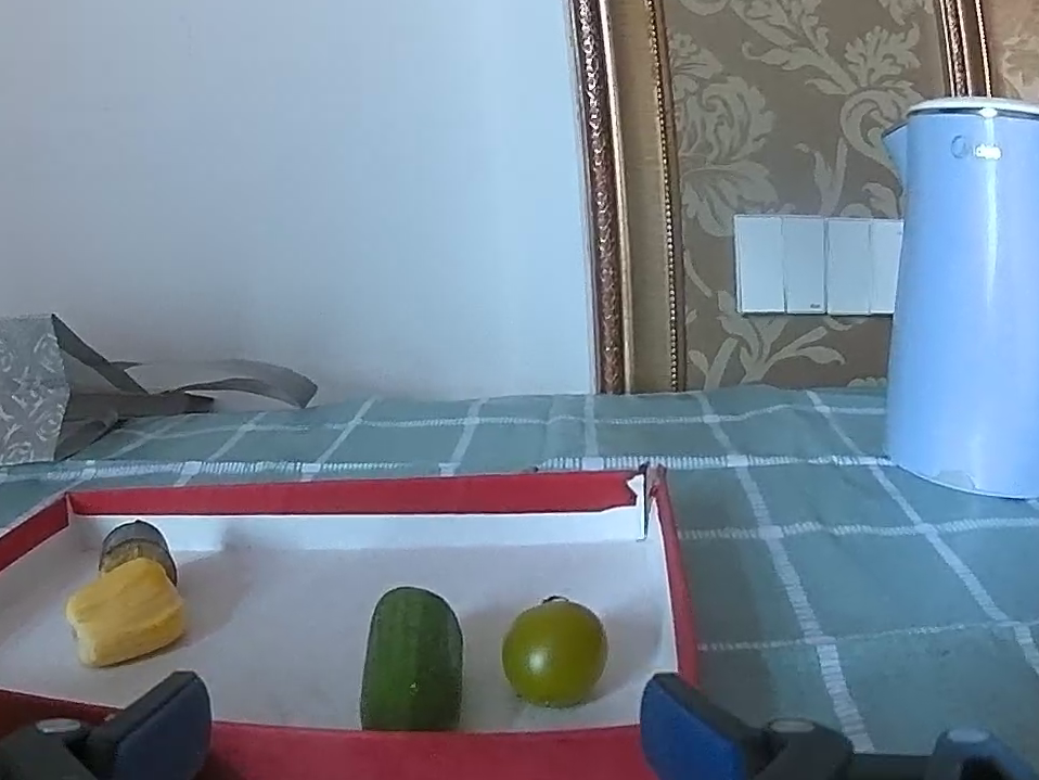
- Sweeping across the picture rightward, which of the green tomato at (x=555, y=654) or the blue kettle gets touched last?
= the blue kettle
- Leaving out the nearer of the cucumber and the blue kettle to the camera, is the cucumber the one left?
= no
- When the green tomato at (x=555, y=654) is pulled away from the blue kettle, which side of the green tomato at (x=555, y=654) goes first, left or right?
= left
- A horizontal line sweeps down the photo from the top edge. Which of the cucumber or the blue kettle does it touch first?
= the blue kettle
